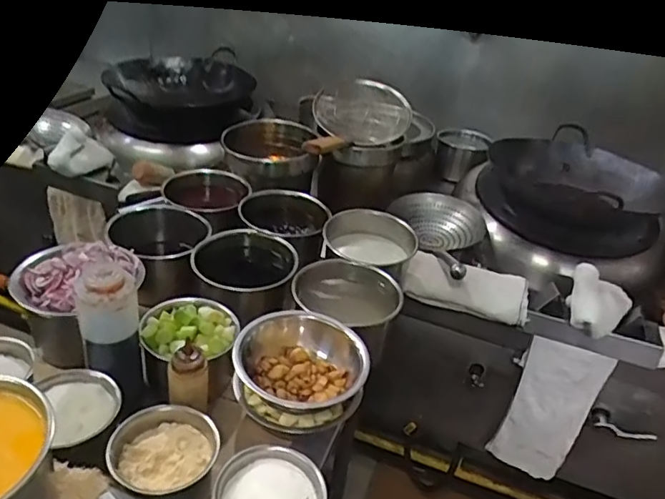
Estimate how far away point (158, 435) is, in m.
0.588
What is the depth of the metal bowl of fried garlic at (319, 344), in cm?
71.1
